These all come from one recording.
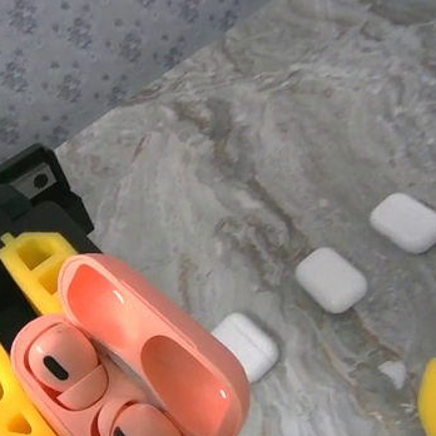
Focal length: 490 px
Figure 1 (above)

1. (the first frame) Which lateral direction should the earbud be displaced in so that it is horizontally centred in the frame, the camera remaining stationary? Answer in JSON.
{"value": "right"}
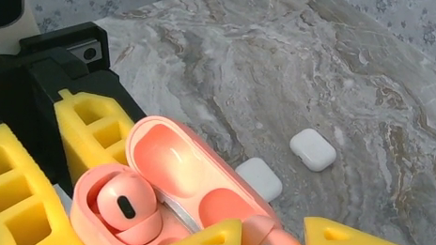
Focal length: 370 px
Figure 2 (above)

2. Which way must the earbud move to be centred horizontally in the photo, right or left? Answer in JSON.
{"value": "right"}
